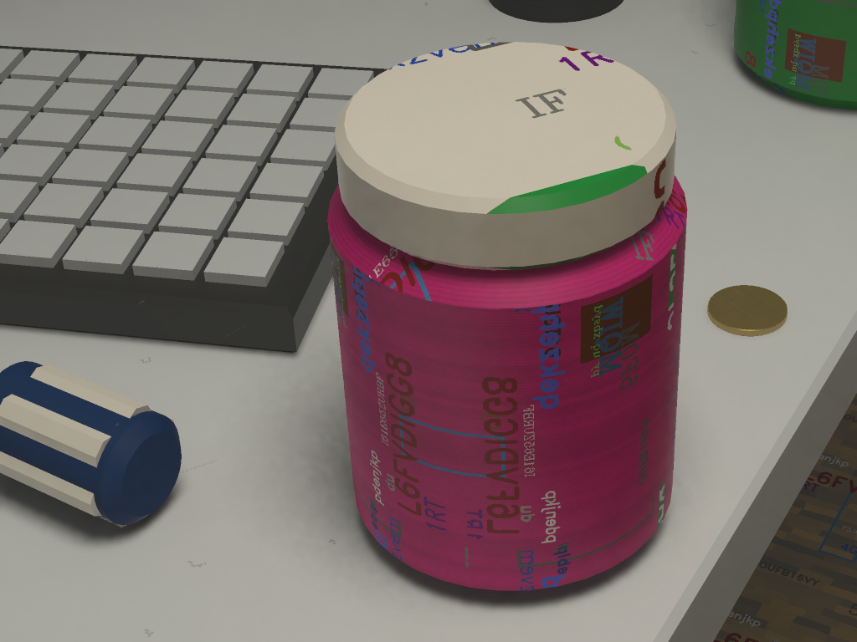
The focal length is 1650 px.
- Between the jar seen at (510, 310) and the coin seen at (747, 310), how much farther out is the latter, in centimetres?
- 12 cm
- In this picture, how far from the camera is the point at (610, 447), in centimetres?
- 32 cm
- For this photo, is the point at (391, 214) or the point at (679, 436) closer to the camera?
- the point at (391, 214)
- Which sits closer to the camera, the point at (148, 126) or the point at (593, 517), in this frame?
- the point at (593, 517)
